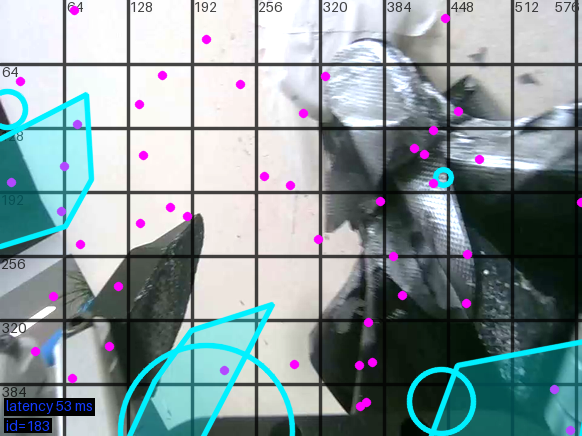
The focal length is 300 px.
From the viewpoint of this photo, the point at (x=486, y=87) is 109 millimetres away.
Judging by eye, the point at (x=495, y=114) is 109 millimetres from the camera.
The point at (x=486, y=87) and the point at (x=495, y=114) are 8 millimetres apart.
